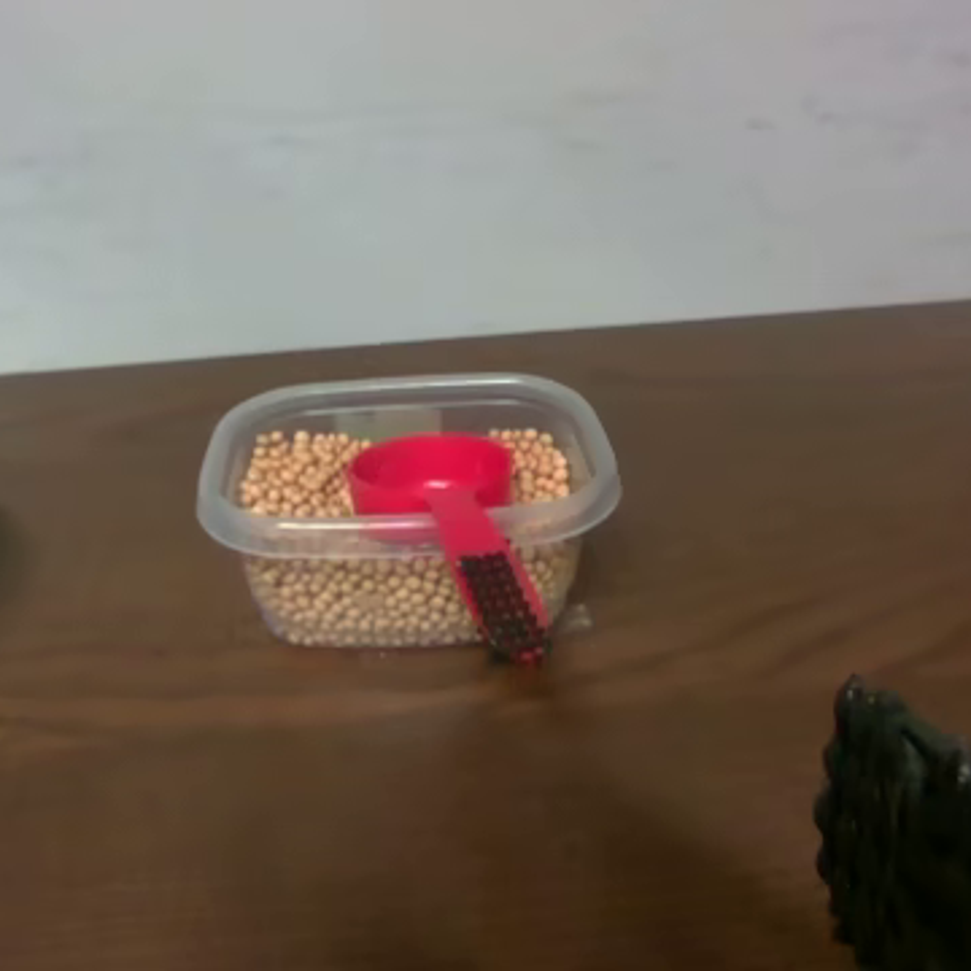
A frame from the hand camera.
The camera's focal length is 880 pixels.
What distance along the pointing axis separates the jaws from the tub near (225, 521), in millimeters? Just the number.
208
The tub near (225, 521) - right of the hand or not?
No
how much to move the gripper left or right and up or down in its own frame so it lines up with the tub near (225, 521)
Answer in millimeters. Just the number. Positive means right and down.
-54, 73
